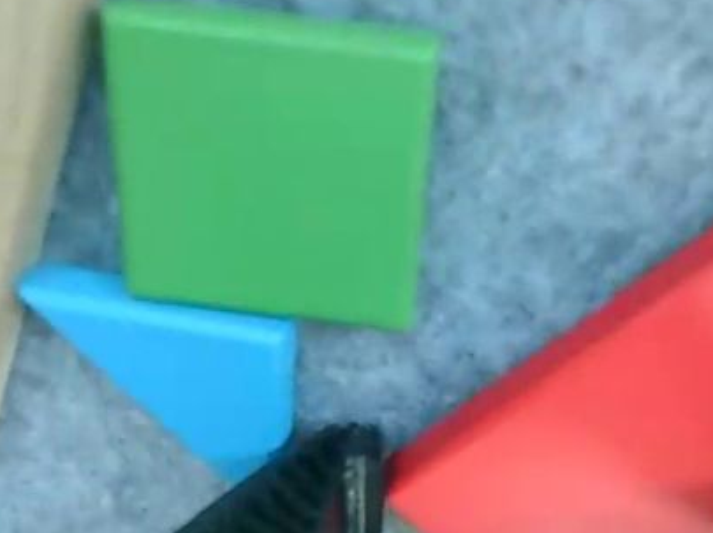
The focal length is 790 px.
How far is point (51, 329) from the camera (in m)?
0.111
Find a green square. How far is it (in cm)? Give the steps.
Position in the image: (270, 132)
Edge pixels: (114, 150), (425, 178)
Size in pixels = sqrt((425 - 114)^2 + (178 - 150)^2) = 312 px
Real size: about 3.5 cm
Depth = focal length * real size / size in pixels = 790 * 3.5 / 312 = 8.9 cm
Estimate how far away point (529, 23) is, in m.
0.090
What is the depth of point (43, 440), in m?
0.120
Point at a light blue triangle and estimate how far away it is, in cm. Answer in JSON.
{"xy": [212, 372], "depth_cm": 10.3}
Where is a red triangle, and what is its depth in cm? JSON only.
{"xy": [576, 486], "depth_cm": 11.0}
